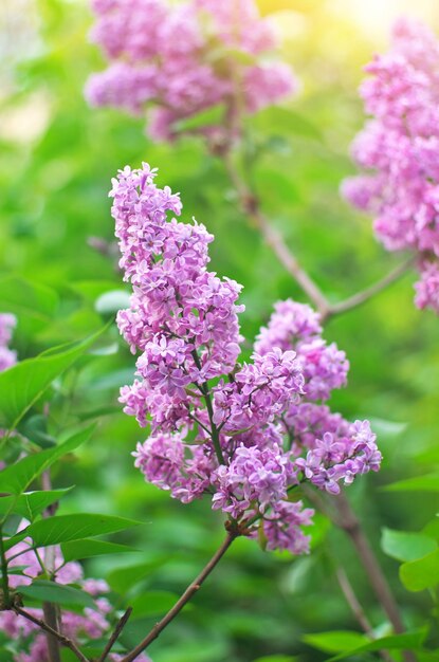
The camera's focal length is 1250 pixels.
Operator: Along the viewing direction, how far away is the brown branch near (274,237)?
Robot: Roughly 79.1 cm from the viewpoint.
